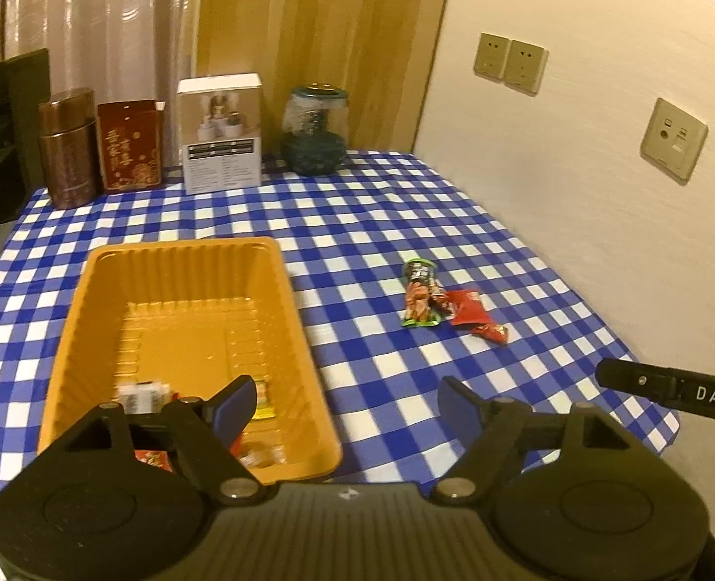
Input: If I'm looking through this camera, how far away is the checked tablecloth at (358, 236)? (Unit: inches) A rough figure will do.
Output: Depth: 22 inches.
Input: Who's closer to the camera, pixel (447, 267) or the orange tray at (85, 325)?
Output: Going with the orange tray at (85, 325).
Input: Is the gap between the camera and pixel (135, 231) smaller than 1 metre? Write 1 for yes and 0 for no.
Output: 1
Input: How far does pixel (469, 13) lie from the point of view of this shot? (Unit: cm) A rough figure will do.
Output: It's 58 centimetres away.
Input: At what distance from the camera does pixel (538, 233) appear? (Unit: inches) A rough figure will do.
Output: Looks like 23 inches.
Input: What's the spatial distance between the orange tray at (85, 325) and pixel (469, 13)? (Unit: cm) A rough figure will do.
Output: My estimate is 84 centimetres.
